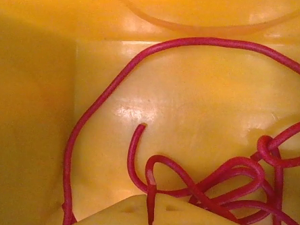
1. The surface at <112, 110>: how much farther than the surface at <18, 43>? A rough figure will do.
33 mm.
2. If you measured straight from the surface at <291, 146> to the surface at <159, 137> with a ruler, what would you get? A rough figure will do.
49 mm.
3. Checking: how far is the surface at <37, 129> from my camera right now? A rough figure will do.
90 mm.
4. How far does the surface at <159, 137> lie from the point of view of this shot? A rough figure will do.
106 mm.
